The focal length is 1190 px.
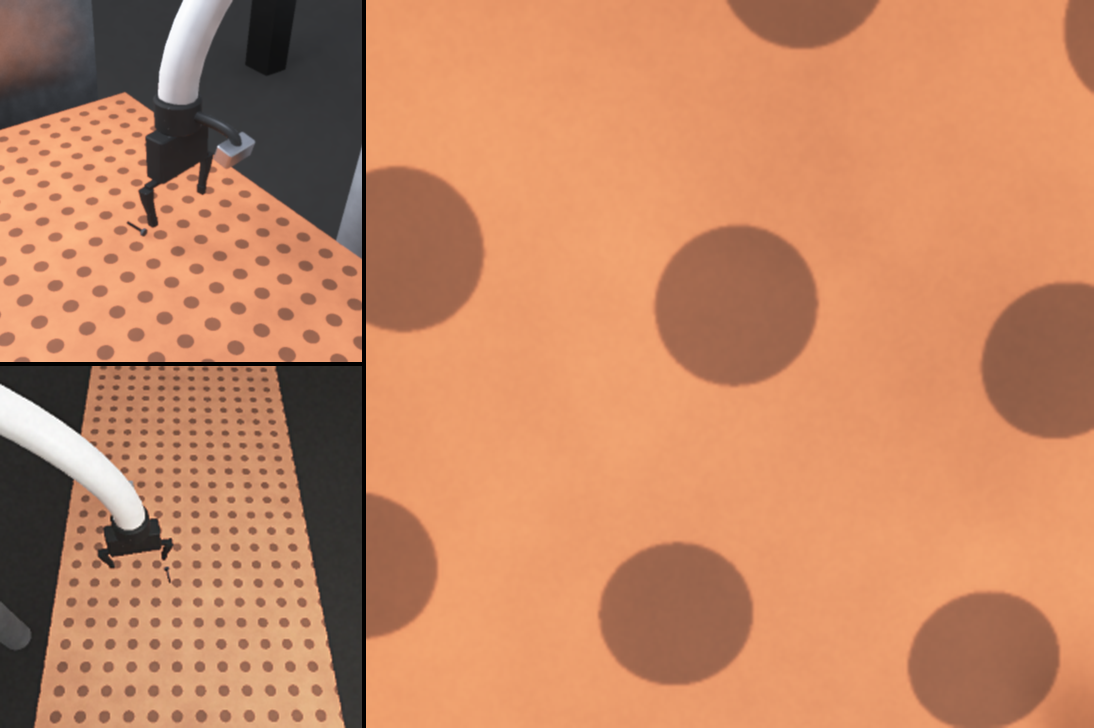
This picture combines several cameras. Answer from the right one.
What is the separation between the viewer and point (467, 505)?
0.482ft

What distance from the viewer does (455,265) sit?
140 mm

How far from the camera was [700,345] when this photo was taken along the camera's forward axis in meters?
0.145

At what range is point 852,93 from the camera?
140mm

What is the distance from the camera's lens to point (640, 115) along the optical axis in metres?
0.138

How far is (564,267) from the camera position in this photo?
141mm

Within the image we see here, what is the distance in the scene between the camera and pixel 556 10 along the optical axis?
13.5 centimetres

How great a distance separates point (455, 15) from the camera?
0.438ft
